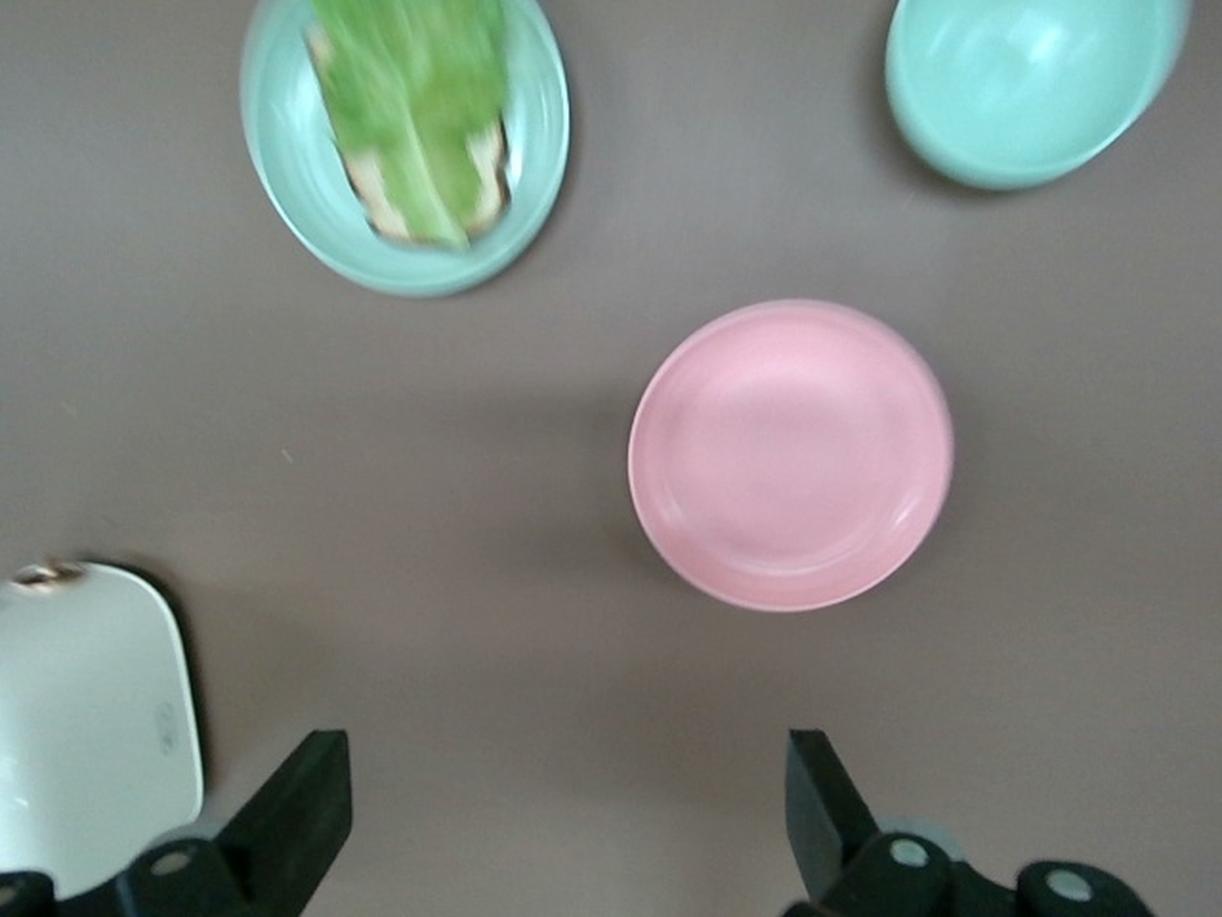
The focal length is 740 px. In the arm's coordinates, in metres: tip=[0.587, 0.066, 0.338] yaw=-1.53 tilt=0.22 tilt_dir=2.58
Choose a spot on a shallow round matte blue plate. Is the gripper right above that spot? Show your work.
Shallow round matte blue plate: at (1007, 90)
Going straight down, the gripper lands at: (662, 429)
Gap right in the picture ~ 0.196 m
Gap up in the picture ~ 0.194 m
Picture right, in the arm's axes = (cos(yaw), sin(yaw)) = (cos(-1.53), sin(-1.53)) = (0.041, -0.999)
Picture up, in the arm's axes = (-sin(yaw), cos(yaw)) = (0.999, 0.041)
Move = gap right * picture right + gap up * picture up = 0.196 * (0.041, -0.999) + 0.194 * (0.999, 0.041) = (0.202, -0.188) m
Goal = tip + move = (0.587, 0.066) + (0.202, -0.188) = (0.789, -0.122) m
Distance to move = sqrt(0.202**2 + (-0.188)**2) = 0.276 m
Lined up (within 0.02 m)? 0.276 >= 0.02, so no
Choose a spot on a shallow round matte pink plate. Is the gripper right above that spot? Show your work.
Shallow round matte pink plate: at (791, 447)
Going straight down, the gripper lands at: (662, 429)
Gap right in the picture ~ 0.082 m
Gap up in the picture ~ -0.014 m
Picture right, in the arm's axes = (cos(yaw), sin(yaw)) = (cos(-1.53), sin(-1.53)) = (0.041, -0.999)
Picture up, in the arm's axes = (-sin(yaw), cos(yaw)) = (0.999, 0.041)
Move = gap right * picture right + gap up * picture up = 0.082 * (0.041, -0.999) + (-0.014) * (0.999, 0.041) = (-0.011, -0.082) m
Goal = tip + move = (0.587, 0.066) + (-0.011, -0.082) = (0.576, -0.016) m
Distance to move = sqrt((-0.011)**2 + (-0.082)**2) = 0.083 m
Lined up (within 0.02 m)? 0.083 >= 0.02, so no
